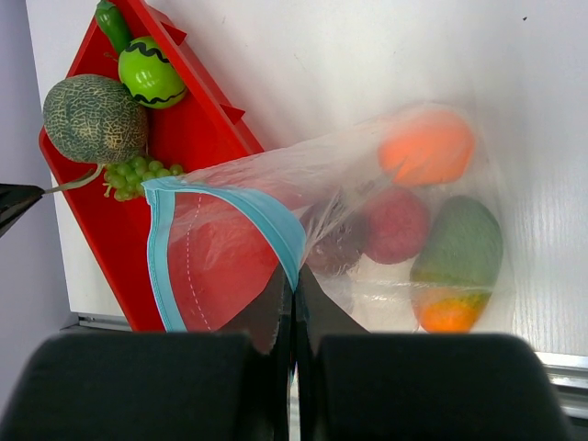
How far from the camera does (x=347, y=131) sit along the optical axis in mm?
372

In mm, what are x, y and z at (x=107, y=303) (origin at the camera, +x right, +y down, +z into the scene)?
(-337, 140, 631)

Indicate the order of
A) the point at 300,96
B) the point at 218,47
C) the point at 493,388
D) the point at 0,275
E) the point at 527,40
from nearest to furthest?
the point at 493,388
the point at 527,40
the point at 300,96
the point at 218,47
the point at 0,275

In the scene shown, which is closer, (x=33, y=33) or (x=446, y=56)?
(x=446, y=56)

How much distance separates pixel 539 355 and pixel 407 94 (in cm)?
26.2

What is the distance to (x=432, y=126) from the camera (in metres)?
0.321

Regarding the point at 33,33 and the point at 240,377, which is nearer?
the point at 240,377

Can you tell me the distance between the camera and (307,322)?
87mm

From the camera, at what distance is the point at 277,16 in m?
0.405

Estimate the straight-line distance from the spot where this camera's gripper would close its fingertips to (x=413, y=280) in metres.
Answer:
0.195

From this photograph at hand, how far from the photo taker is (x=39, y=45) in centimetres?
66.5

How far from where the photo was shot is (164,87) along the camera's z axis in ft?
1.400

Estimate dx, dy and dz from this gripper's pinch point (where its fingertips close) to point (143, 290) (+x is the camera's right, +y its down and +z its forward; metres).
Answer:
(-0.215, 0.074, 0.355)

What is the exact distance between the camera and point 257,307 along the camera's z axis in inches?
3.78

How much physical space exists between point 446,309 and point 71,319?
28.95 inches

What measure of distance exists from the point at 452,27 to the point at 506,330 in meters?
0.275

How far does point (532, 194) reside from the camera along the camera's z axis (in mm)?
299

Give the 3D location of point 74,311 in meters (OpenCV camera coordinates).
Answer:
(-0.448, 0.176, 0.716)

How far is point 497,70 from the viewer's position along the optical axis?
0.994ft

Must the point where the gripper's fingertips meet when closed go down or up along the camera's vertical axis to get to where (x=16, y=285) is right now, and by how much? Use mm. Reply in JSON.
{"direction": "down", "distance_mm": 94}

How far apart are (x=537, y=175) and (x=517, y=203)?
0.027 m

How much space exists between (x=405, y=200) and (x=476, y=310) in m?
0.105

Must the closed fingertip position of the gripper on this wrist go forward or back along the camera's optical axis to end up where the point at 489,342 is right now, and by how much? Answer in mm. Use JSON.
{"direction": "back", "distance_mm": 115}

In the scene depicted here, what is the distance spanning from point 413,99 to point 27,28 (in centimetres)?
78.7

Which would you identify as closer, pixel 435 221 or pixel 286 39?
pixel 435 221

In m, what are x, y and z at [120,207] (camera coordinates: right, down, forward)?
(-0.278, -0.027, 0.562)

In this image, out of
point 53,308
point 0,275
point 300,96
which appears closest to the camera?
point 300,96
